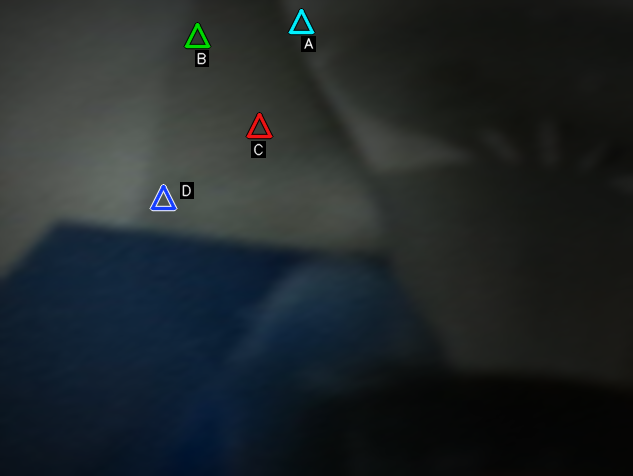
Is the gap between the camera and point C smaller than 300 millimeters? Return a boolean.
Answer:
True
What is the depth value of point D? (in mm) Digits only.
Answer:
115
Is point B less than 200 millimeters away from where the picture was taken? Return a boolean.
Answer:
True
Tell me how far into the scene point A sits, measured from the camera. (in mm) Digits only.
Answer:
100
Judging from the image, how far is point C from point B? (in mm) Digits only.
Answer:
9
